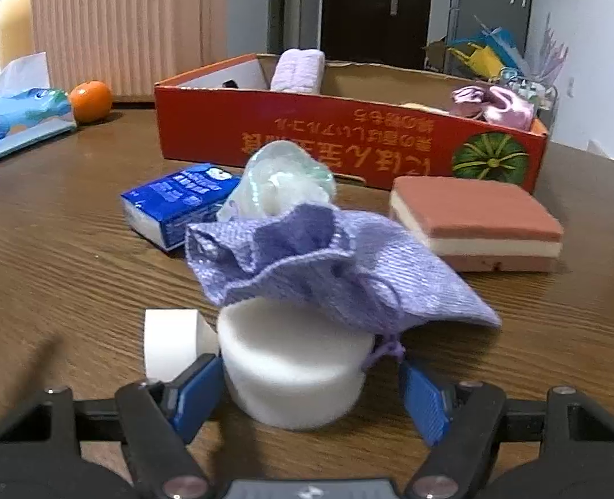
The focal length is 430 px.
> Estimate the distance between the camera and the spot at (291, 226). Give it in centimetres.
12.9 cm
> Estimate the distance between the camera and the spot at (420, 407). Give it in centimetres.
10.5 cm
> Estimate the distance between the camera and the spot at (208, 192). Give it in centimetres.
25.8 cm
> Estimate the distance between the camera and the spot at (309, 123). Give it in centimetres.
31.7 cm
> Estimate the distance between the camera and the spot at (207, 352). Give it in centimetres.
12.9 cm
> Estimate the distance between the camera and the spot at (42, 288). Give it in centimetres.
21.3 cm
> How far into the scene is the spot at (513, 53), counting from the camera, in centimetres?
194.5 cm
